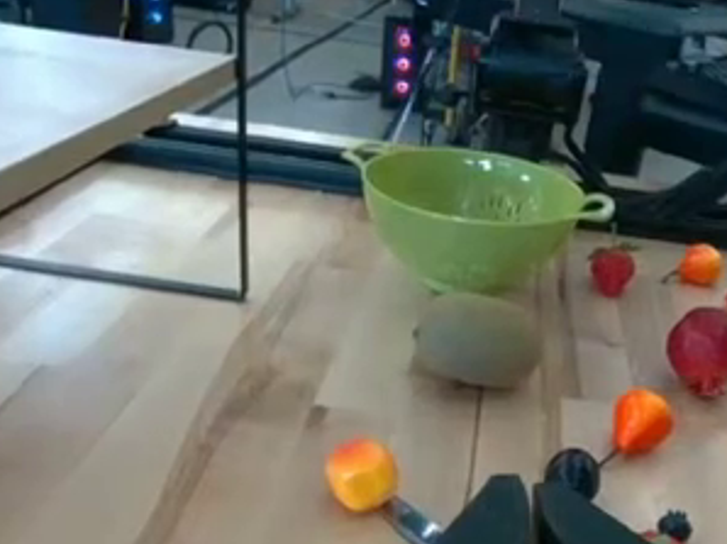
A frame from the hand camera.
1. Would you need to add to the brown-green kiwi-like ball's x-coordinate to reach the centre's x?
no
2. From the middle of the image, which direction, right or left, should a sideways sweep go so that it meets the brown-green kiwi-like ball on its way to the border?
right
